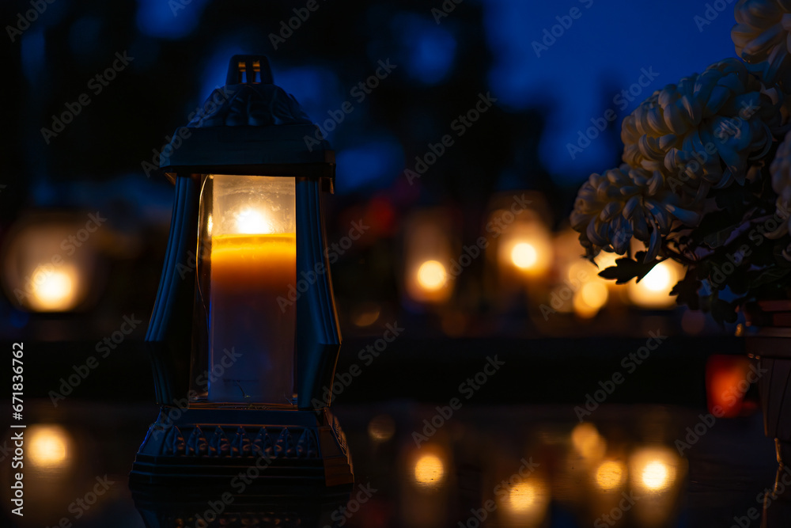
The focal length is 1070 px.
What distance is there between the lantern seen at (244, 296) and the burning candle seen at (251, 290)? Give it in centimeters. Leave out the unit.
0.6

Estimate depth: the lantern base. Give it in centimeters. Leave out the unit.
63.2

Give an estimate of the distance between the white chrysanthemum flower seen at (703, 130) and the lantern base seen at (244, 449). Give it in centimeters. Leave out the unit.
32.5

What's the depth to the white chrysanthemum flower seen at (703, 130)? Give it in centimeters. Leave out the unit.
61.6

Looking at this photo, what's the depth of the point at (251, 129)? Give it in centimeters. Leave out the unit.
65.4

